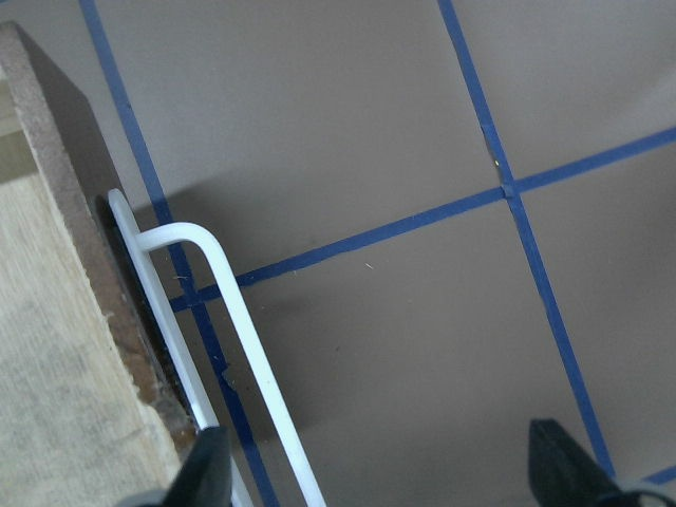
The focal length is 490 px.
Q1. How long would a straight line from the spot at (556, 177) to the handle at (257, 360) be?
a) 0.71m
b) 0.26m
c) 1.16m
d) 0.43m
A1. b

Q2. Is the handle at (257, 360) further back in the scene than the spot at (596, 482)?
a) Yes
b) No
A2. a

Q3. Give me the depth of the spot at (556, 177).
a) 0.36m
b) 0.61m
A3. a

